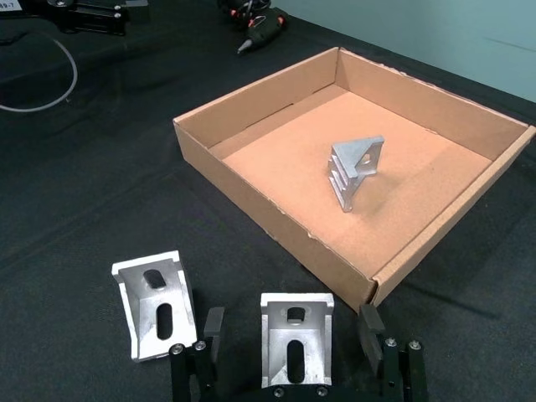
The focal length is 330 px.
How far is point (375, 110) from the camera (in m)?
0.341
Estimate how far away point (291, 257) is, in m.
0.223
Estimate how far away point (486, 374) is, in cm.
17.2
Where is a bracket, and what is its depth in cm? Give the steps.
Position in the image: (354, 159)
Edges: (342, 208), (359, 140)
Apparent size = √((359 − 342)² + (208 − 140)²) = 70 px
True size ≈ 5.2 cm
Depth = focal length × true size / apparent size = 330 × 5.2 / 70 = 24.5 cm
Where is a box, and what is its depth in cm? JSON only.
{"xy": [260, 141], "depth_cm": 30.8}
